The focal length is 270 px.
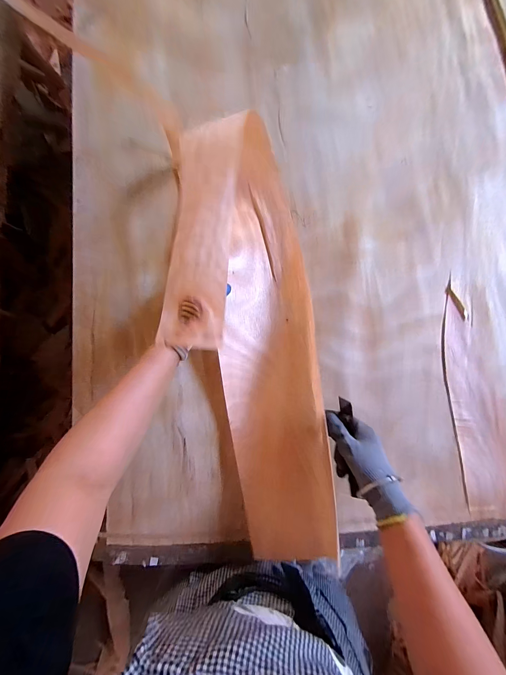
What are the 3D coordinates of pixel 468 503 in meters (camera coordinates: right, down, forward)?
(0.371, 0.285, 0.471)

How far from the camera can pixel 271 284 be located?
1.743 ft

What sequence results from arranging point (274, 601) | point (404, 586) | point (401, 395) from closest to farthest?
1. point (404, 586)
2. point (274, 601)
3. point (401, 395)

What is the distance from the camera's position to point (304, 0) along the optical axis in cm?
64.5

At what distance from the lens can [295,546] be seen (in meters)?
0.42

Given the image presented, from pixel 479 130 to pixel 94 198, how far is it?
32.70 inches

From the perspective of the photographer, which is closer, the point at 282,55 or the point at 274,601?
the point at 274,601

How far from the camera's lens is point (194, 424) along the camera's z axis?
1.659ft

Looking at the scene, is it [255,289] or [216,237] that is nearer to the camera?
[216,237]

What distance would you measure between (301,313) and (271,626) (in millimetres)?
404

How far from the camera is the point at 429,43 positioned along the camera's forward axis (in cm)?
63.0

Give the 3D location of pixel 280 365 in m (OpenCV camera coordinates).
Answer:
(0.049, 0.051, 0.487)

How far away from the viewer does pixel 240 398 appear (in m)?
0.48

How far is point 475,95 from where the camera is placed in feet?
1.94

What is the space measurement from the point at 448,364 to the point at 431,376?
38 mm

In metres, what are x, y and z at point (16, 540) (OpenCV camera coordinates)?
(-0.185, 0.159, 0.214)

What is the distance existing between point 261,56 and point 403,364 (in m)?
0.75

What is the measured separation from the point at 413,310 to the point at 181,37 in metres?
0.84

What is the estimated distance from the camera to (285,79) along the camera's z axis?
62.0 cm

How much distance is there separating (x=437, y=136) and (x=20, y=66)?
1.71 meters

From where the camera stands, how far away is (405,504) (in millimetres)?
338

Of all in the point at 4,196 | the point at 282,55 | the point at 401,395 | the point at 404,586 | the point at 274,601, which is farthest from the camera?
the point at 4,196

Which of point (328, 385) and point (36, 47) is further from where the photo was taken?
point (36, 47)
